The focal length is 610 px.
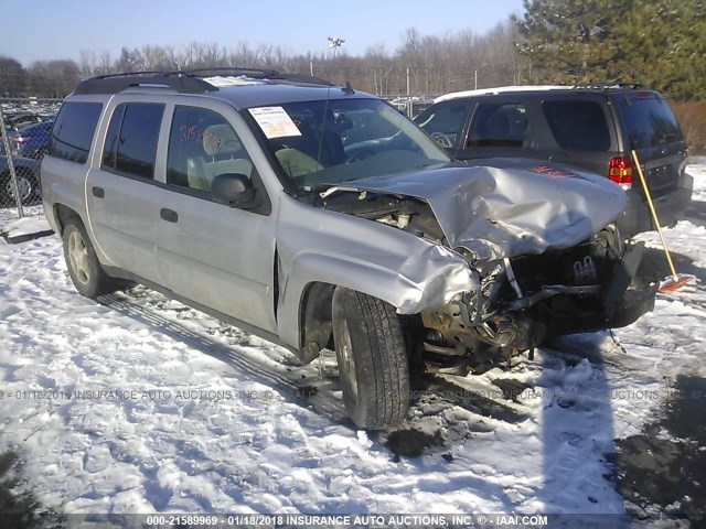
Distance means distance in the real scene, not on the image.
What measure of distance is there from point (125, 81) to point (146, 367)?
8.48ft

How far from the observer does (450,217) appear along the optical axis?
123 inches

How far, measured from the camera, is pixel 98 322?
5395 millimetres

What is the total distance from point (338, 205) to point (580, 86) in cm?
461

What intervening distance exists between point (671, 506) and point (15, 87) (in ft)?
93.9

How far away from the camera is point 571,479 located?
120 inches

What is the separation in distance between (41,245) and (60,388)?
4887 millimetres

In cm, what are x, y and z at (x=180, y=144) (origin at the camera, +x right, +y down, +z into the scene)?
(-125, -87, 443)

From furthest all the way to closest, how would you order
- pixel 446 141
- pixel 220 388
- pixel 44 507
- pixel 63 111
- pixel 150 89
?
pixel 446 141
pixel 63 111
pixel 150 89
pixel 220 388
pixel 44 507

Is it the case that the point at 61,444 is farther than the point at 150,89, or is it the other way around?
the point at 150,89

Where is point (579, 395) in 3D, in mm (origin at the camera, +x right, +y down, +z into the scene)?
(1442, 832, 3900)

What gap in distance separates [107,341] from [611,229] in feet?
12.8

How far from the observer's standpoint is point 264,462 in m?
3.31

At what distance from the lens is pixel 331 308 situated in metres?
3.65

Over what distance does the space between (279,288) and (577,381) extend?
2.06 m

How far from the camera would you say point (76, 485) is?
318cm

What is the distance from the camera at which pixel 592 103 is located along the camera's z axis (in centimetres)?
634

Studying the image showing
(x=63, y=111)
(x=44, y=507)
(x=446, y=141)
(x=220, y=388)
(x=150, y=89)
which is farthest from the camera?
(x=446, y=141)

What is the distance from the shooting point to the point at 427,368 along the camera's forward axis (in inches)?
144

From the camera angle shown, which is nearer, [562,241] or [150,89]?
[562,241]

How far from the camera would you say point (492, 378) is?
4180 millimetres

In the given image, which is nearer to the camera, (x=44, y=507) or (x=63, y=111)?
(x=44, y=507)

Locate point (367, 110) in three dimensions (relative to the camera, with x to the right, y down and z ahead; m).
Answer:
(0.11, -1.17, 4.67)
